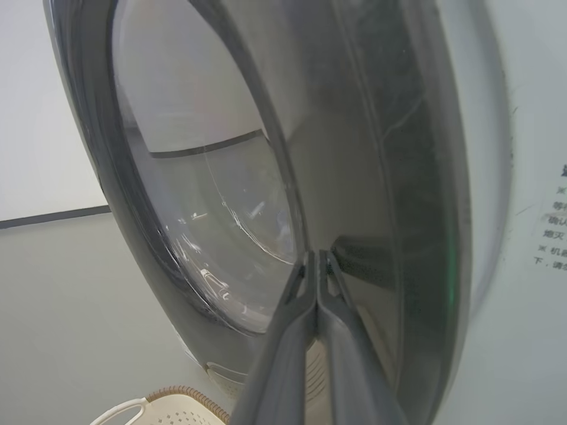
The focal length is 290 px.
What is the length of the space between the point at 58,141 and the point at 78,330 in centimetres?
94.2

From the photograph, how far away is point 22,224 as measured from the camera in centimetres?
144.7

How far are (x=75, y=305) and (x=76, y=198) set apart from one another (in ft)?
2.48

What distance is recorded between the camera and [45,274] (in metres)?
1.01

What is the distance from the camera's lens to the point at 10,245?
1.25m

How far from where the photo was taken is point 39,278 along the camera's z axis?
3.235 ft

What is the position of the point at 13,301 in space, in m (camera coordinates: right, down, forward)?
(-0.803, 0.267, 0.889)

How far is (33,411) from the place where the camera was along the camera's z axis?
551 mm

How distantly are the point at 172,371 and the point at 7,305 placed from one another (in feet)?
2.16

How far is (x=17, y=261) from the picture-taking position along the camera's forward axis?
112.1 cm

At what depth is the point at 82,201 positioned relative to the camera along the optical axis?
4.622 feet

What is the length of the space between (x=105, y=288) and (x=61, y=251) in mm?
420

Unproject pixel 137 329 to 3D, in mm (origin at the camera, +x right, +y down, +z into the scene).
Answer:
(-349, 281, 717)

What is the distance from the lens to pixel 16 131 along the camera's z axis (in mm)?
1280

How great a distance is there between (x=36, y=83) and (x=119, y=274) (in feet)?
2.98

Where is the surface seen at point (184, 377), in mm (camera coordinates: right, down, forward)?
(-192, 322, 574)

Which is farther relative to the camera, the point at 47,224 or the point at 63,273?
the point at 47,224

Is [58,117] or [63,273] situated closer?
[63,273]

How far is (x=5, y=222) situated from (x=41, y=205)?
0.696 ft

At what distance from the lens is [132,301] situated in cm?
81.7
